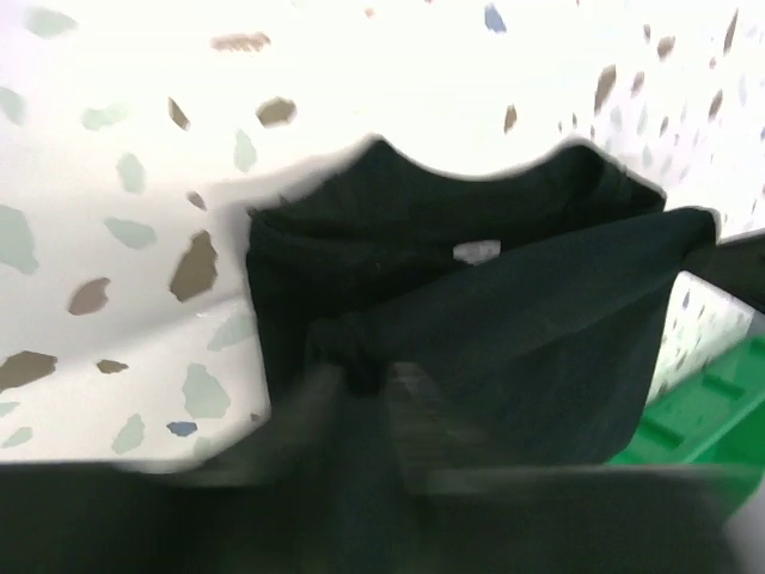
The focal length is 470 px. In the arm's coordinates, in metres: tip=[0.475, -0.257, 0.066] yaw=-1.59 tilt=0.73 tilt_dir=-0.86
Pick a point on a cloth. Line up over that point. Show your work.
Cloth: pixel (478, 311)
Spot straight below the gripper: (322, 332)
Offset right in the picture ≈ 0.063 m
Offset up in the picture ≈ -0.001 m
Picture right, in the arm's axes = (cos(yaw), sin(yaw)) = (cos(-1.59), sin(-1.59)) = (-0.019, -1.000)
Picture up, in the arm's axes = (-sin(yaw), cos(yaw)) = (1.000, -0.019)
Move = offset right × picture right + offset up × picture up = 0.063 × (-0.019, -1.000) + (-0.001) × (1.000, -0.019) = (-0.002, -0.063) m
New position = tip + move = (0.475, -0.257) + (-0.002, -0.063) = (0.473, -0.320) m
Length of the move = √((-0.002)² + (-0.063)²) = 0.063 m
Lined up to begin with (within 0.02 m)? 0.063 ≥ 0.02, so no
